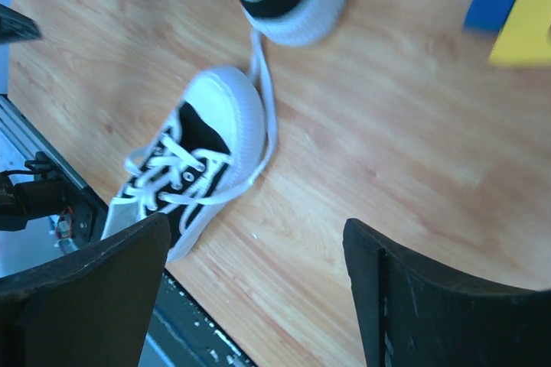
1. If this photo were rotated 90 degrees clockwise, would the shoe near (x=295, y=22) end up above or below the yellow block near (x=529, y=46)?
Above
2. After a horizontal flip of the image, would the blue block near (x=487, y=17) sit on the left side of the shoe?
Yes
